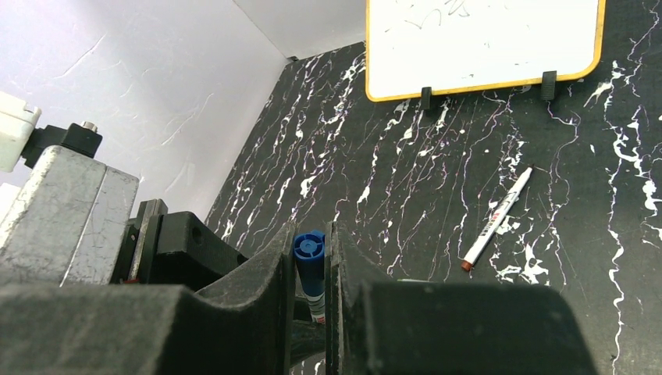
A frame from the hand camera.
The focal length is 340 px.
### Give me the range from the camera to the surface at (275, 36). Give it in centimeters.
approximately 82.9 cm

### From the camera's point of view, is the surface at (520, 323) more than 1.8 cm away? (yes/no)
yes

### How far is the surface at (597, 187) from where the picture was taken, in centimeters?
approximately 31.6 cm

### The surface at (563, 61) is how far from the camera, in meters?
approximately 0.363 m

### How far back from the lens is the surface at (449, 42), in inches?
approximately 17.5 in

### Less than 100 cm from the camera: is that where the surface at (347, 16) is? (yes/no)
yes

